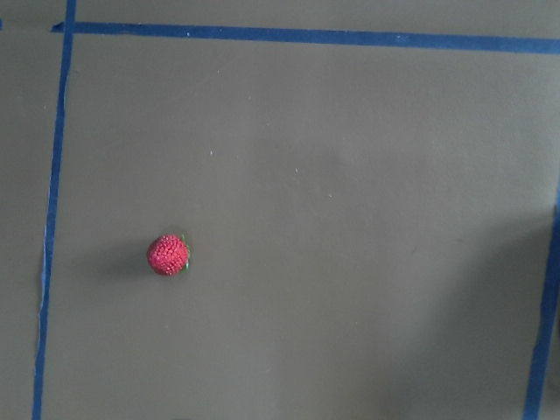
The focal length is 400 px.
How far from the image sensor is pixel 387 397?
30.5 cm

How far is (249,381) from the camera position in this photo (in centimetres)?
32.7

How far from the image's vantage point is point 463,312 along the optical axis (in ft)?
0.954

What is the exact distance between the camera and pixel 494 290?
28.6cm

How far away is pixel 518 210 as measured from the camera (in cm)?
28.1

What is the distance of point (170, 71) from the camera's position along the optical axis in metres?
0.332

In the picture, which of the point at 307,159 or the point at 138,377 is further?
the point at 138,377

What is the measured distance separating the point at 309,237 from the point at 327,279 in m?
0.035

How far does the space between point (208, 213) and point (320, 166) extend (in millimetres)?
99

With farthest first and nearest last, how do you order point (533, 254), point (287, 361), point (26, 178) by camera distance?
point (26, 178) > point (287, 361) > point (533, 254)

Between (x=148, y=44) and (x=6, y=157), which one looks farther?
(x=6, y=157)

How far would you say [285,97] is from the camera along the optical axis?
0.312 meters

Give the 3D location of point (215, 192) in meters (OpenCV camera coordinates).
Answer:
(-0.053, -0.013, 0.328)

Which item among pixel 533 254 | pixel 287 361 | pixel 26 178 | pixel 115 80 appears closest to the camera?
pixel 533 254

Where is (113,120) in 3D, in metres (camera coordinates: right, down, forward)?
(-0.143, -0.075, 0.344)

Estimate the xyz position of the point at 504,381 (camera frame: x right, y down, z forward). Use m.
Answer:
(0.159, 0.123, 0.287)

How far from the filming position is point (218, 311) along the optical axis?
0.331 meters

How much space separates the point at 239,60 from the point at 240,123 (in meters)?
0.049

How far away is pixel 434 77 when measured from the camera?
0.948 feet

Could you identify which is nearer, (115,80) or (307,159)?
(307,159)

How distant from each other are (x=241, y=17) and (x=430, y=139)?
174 mm

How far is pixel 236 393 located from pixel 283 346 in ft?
0.188

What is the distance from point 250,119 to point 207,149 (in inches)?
1.68
